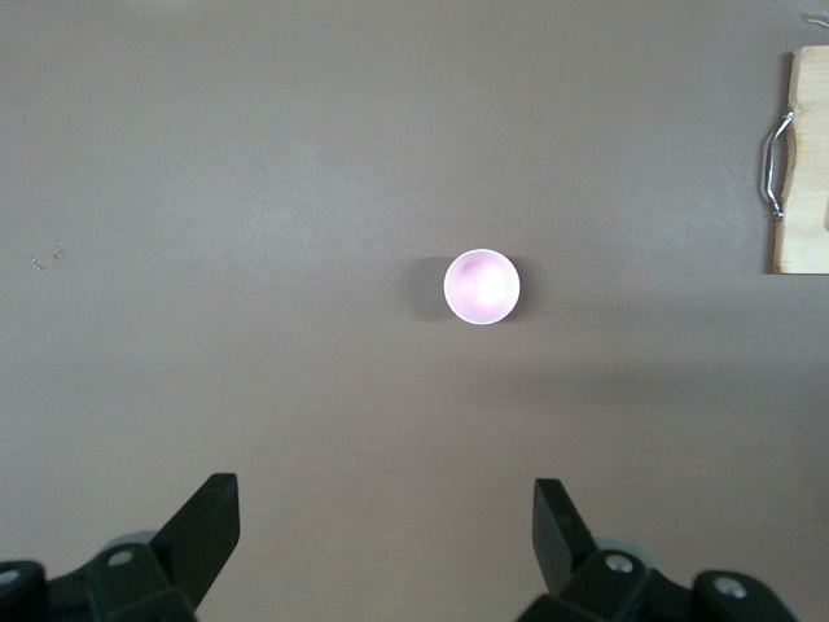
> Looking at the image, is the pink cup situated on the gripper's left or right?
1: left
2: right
2: right
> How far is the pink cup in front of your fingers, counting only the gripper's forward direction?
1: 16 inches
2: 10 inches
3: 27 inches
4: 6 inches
1: 16 inches
